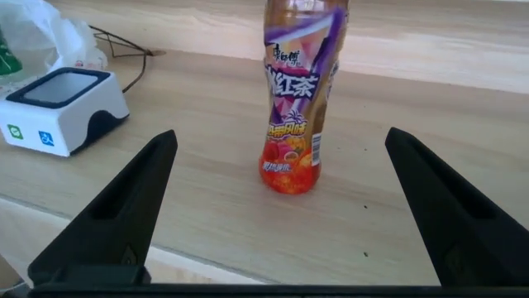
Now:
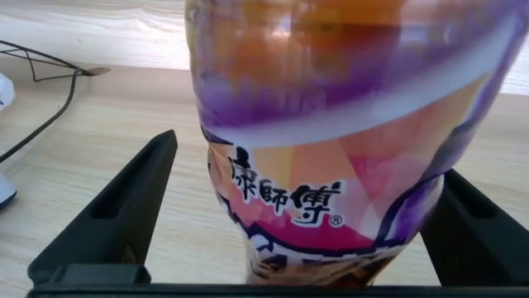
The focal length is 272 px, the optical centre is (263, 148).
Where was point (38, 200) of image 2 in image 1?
[140, 120]
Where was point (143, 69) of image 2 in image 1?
[191, 53]
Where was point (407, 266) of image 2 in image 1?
[352, 156]
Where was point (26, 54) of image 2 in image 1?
[108, 37]
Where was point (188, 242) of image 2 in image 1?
[232, 140]
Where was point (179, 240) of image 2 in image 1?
[227, 139]
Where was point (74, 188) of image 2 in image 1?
[160, 115]
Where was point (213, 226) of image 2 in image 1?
[246, 135]
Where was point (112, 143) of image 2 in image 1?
[179, 95]
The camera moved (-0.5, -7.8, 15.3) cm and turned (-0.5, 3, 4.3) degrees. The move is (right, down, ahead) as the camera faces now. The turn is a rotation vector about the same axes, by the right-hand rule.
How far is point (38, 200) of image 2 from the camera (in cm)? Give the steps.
Match in image 1: (140, 120)
Lens distortion: small
Corrected for the turn = (140, 120) rotated by (0.5, -3, -4.3) degrees = (120, 127)
Parallax in x = 120 - 38 = 82 px
Pixels from centre = 120 - 263 = -143 px
Depth = (focal length * move right - pixels from centre * move ahead) / parallax = (272 * (-0.5) - (-143) * 15.3) / 82 = (-136 - (-2187.9)) / 82 = 2051.9 / 82 = 25.0 cm
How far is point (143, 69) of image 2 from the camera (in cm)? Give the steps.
Match in image 1: (191, 53)
Lens distortion: small
Corrected for the turn = (191, 53) rotated by (0.5, -3, -4.3) degrees = (168, 55)
Parallax in x = 168 - 143 = 25 px
Pixels from centre = 168 - 263 = -95 px
Depth = (focal length * move right - pixels from centre * move ahead) / parallax = (272 * (-0.5) - (-95) * 15.3) / 25 = (-136 - (-1453.5)) / 25 = 1317.5 / 25 = 52.7 cm
